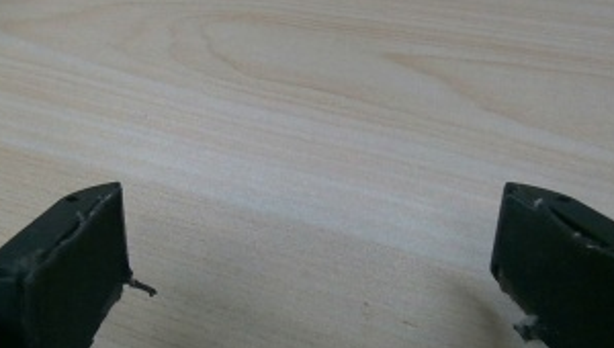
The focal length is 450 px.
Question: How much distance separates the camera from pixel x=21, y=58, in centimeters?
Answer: 16.2

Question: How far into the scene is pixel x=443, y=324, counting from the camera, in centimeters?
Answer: 10.5

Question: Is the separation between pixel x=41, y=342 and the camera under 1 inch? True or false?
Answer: false

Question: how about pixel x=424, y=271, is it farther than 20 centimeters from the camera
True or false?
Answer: false

